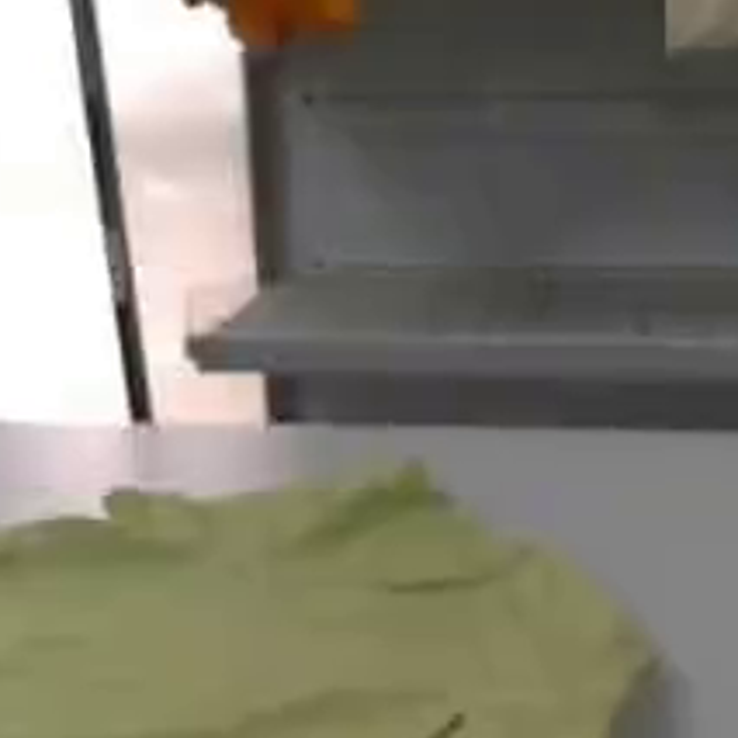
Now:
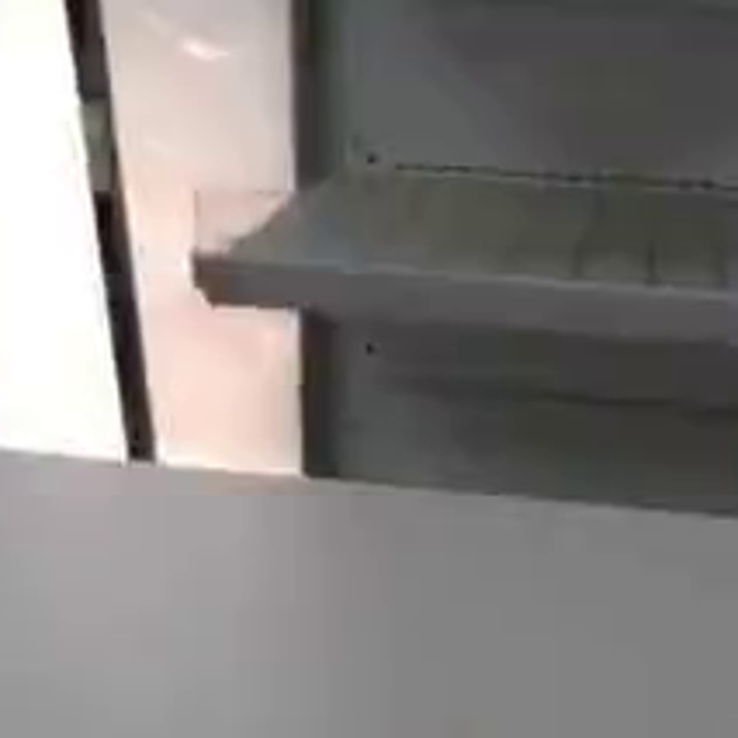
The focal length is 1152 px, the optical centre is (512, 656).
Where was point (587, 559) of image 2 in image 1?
[445, 436]
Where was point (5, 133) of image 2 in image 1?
[18, 267]
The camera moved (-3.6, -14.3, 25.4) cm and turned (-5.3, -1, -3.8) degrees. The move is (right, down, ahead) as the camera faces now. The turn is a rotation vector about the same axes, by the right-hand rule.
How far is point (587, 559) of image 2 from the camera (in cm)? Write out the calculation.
Same point in image 1: (445, 436)
Lens distortion: small
Corrected for the turn = (445, 436) rotated by (5.3, 1, 3.8) degrees = (483, 320)
Disparity in y = 320 - 559 = -239 px
Pixels from centre = 320 - 656 = -336 px
Depth = (focal length * move down - pixels from centre * move ahead) / disparity = (1152 * (-14.3) - (-336) * 25.4) / (-239) = (-16473.6 - (-8534.4)) / (-239) = -7939.2 / (-239) = 33.2 cm
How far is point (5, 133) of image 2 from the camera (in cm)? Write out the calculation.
Same point in image 1: (18, 267)
Lens distortion: small
Corrected for the turn = (18, 267) rotated by (5.3, 1, 3.8) degrees = (55, 115)
Disparity in x = 55 - 5 = 50 px
Pixels from centre = 55 - 512 = -457 px
Depth = (focal length * move right - pixels from centre * move ahead) / disparity = (1152 * (-3.6) - (-457) * 25.4) / 50 = (-4147.2 - (-11607.8)) / 50 = 7460.6 / 50 = 149.2 cm
